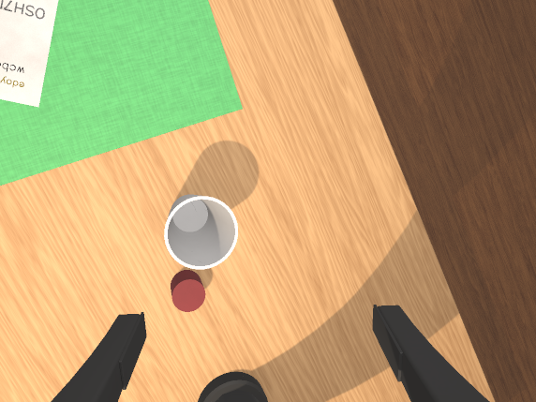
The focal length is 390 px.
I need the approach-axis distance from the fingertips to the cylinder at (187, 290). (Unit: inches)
Around 11.9 in.
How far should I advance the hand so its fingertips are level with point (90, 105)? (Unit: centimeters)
Around 35.1 cm.
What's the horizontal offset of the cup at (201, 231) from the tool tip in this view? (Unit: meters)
0.059 m to the left.
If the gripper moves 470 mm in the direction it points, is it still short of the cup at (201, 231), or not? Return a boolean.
False
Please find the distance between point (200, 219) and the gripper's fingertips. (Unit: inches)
Around 14.7 in.
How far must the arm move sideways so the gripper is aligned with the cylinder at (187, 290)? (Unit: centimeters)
7.2 cm to the left.
